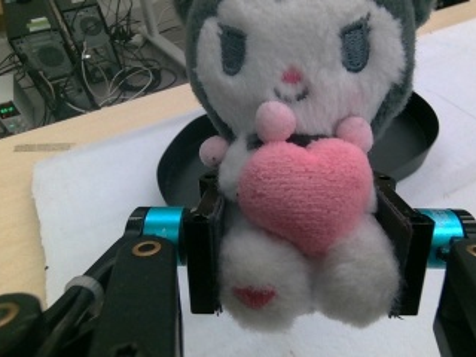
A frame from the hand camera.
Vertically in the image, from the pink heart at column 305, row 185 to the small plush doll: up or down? Up
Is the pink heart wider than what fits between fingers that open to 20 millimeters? Yes
